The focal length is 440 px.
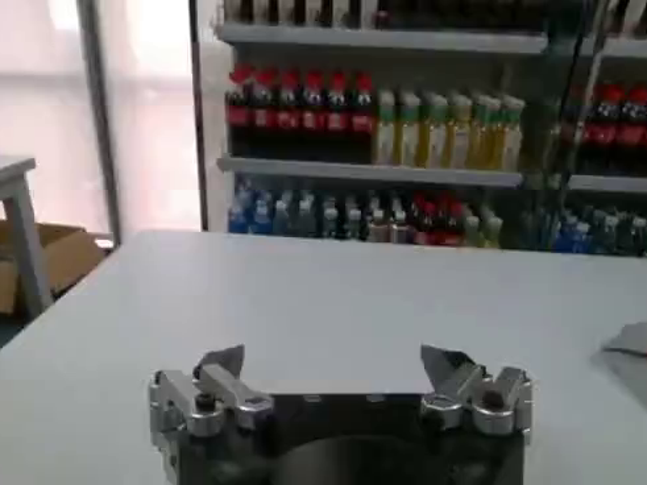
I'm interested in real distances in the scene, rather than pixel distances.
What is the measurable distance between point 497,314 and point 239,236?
0.323m

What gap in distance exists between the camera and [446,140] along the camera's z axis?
1260mm

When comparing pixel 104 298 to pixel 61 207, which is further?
pixel 61 207

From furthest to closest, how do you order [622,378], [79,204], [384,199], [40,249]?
[79,204], [384,199], [40,249], [622,378]

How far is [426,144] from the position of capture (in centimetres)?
126.4

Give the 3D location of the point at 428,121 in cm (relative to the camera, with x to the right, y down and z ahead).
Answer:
(30.0, -34.4, 125.5)

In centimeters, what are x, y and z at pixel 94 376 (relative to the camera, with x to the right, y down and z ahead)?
(-17.0, 9.9, 31.4)

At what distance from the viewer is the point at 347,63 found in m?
1.476

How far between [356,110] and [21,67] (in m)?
1.528

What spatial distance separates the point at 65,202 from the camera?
6.630 ft

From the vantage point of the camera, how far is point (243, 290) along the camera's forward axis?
0.442 m

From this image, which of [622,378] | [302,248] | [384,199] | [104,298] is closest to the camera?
[622,378]

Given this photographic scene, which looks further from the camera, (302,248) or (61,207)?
(61,207)

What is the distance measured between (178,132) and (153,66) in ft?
0.914

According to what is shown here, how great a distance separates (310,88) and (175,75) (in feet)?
2.813

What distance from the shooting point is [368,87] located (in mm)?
1234

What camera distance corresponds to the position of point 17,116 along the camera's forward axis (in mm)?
1875

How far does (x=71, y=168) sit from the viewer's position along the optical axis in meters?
1.953

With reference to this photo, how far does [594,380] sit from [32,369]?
16.99 inches

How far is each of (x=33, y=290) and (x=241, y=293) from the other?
2.765ft

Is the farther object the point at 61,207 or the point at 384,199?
the point at 61,207

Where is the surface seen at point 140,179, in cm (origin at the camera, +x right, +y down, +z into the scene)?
(-84.0, -28.6, 196.6)

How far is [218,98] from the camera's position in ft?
4.101
